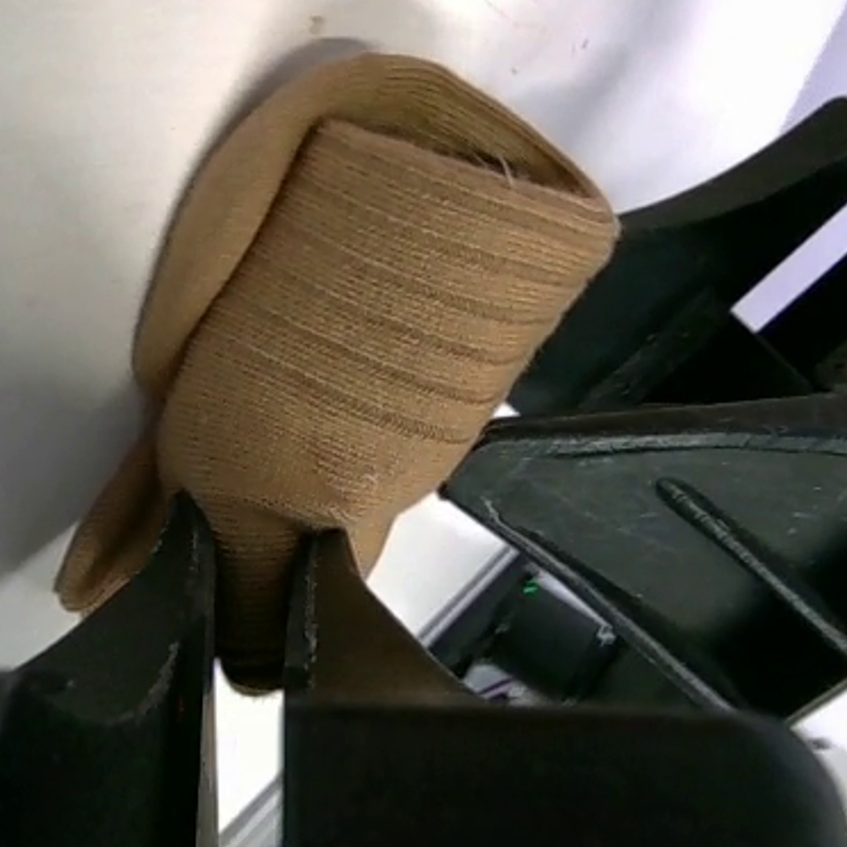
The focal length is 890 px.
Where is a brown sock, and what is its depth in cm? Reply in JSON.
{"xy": [381, 247], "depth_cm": 12.1}
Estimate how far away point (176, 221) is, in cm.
13.0
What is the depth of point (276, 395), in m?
0.124
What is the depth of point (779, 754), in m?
0.034
